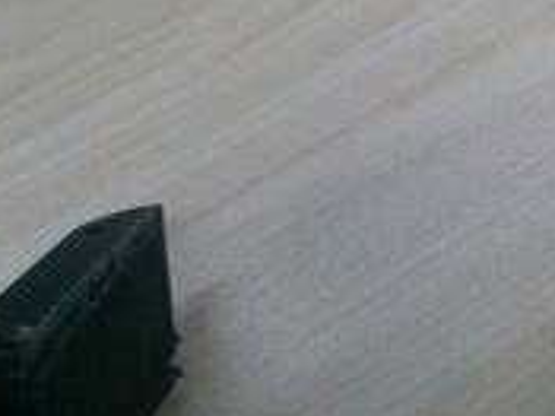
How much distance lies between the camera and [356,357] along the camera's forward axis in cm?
10.4

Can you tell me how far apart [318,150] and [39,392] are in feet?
0.225

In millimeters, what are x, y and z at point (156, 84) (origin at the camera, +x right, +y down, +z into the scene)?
(-22, -23, 133)

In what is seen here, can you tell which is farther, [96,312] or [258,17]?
[258,17]

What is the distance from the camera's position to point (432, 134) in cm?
12.1

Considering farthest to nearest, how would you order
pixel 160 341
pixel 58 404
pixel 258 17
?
pixel 258 17 > pixel 160 341 > pixel 58 404

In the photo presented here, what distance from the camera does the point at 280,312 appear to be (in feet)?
0.359

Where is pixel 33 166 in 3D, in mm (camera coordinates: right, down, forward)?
(-42, -7, 128)

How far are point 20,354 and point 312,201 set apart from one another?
2.44 inches

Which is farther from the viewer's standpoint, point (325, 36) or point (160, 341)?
point (325, 36)

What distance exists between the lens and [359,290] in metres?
0.109

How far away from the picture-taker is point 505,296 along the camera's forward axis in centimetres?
10.5

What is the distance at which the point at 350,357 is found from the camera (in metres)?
0.105

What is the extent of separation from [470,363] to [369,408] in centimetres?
1.7

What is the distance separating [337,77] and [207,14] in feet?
0.101

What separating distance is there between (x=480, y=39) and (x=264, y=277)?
62 millimetres

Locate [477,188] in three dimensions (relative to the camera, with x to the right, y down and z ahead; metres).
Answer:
(0.034, -0.003, 0.115)

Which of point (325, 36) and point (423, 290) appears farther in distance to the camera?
point (325, 36)

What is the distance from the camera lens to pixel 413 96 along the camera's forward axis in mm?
125

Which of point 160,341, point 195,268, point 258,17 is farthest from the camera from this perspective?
point 258,17

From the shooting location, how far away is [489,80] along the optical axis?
0.408ft

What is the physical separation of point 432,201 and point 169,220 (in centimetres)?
4.4

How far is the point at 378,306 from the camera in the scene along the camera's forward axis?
0.353 ft
